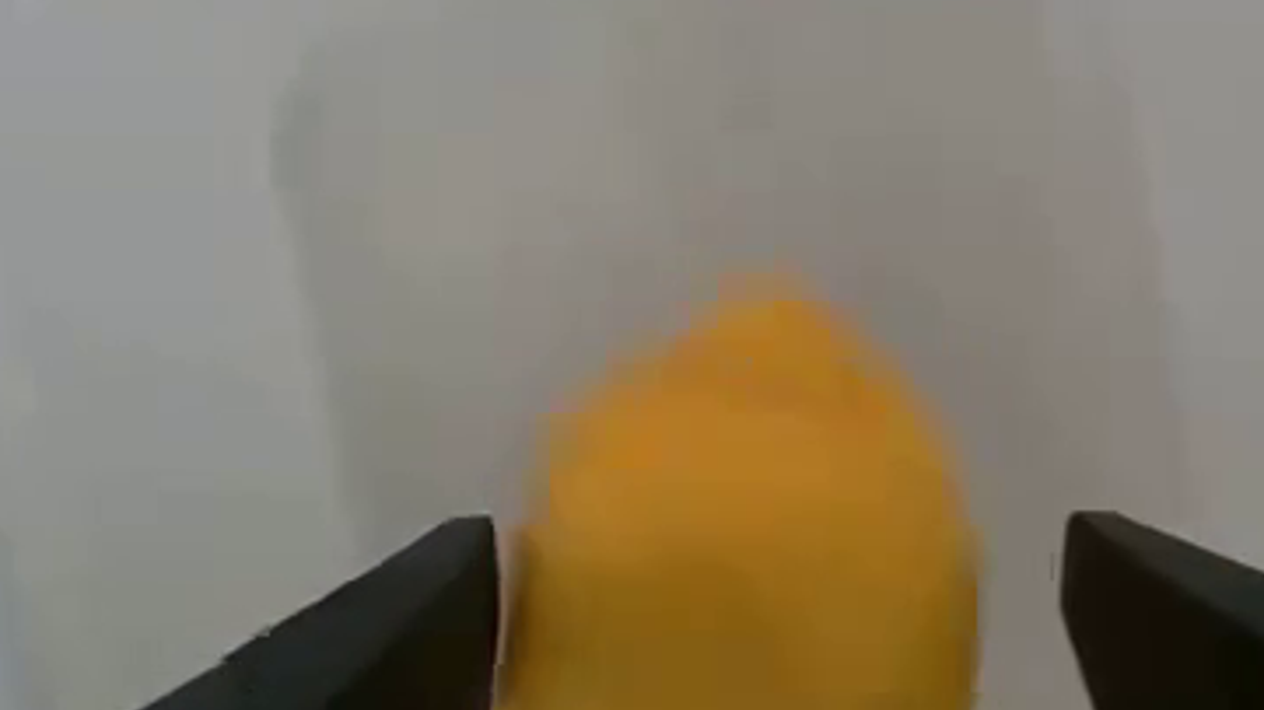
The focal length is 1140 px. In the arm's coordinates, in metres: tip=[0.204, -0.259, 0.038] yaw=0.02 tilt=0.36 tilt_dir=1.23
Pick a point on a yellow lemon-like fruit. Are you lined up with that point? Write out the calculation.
Yellow lemon-like fruit: pixel (737, 687)
Spot straight below the gripper: (776, 579)
Gap right in the picture ≈ -0.005 m
Gap up in the picture ≈ -0.008 m
Picture right, in the arm's axes = (cos(yaw), sin(yaw)) = (cos(0.02), sin(0.02)) = (1.000, 0.020)
Picture up, in the arm's axes = (-sin(yaw), cos(yaw)) = (-0.020, 1.000)
Move = gap right × picture right + gap up × picture up = -0.005 × (1.000, 0.020) + (-0.008) × (-0.020, 1.000) = (-0.005, -0.008) m
New position = tip + move = (0.204, -0.259) + (-0.005, -0.008) = (0.199, -0.267) m
Distance to move = √((-0.005)² + (-0.008)²) = 0.009 m
Lined up (within 0.02 m)? 0.009 < 0.02, so yes
